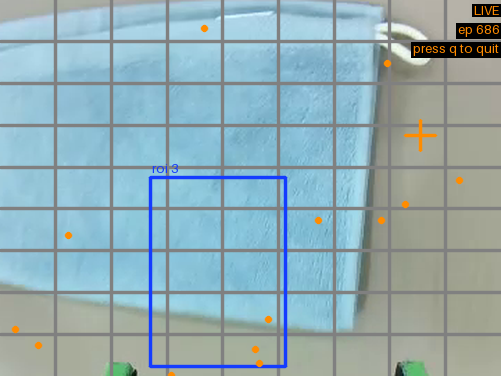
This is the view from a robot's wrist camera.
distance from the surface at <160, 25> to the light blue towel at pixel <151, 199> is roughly 10 centimeters
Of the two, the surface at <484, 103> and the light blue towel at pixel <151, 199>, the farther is the light blue towel at pixel <151, 199>.
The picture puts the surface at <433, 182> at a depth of 25 centimeters.
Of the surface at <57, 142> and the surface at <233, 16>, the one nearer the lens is the surface at <233, 16>.
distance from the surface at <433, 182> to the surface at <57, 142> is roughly 23 centimeters
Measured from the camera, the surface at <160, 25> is 28 centimeters away.
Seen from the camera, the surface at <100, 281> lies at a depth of 31 centimeters.
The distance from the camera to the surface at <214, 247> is 29 centimeters.
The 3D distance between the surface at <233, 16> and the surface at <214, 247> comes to 13 centimeters.
